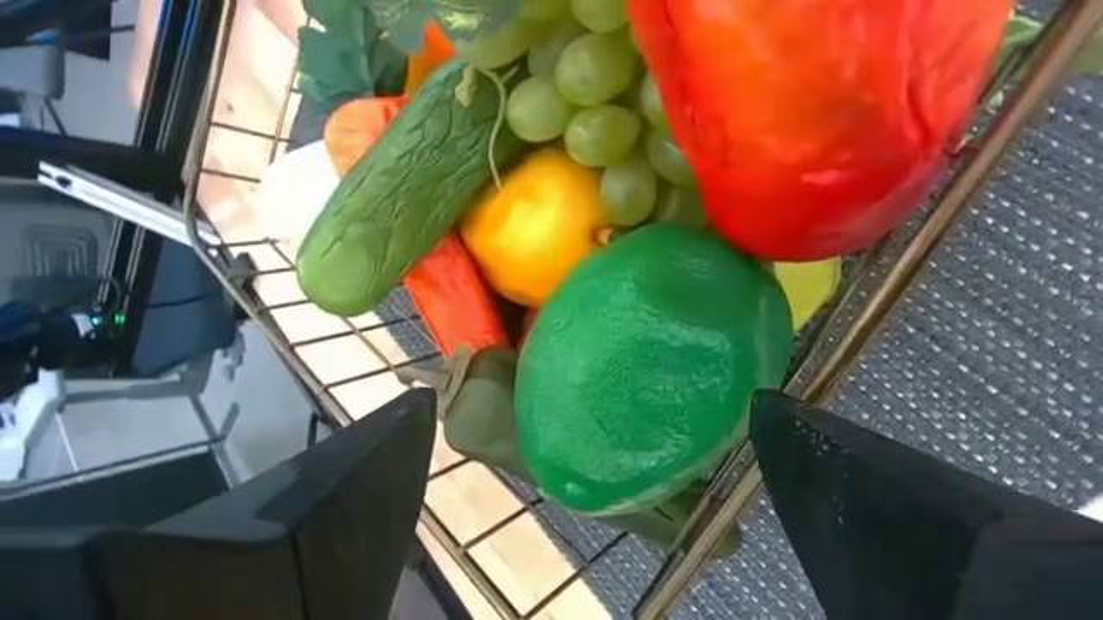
Quick question, how long is the cucumber at (405,197)? (Unit: cm) Answer in JSON. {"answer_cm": 8.4}
Would a 1 cm slot accommodate the cucumber at (405,197) widthwise? Answer in JSON. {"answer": false}
Checking: how far is the cucumber at (405,197) from my camera right now? (Unit: cm) Answer in JSON. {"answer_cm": 16.7}
Pick the nearer of the green pepper at (647,372) and the red pepper at (810,104). Answer in JSON. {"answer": "red pepper"}
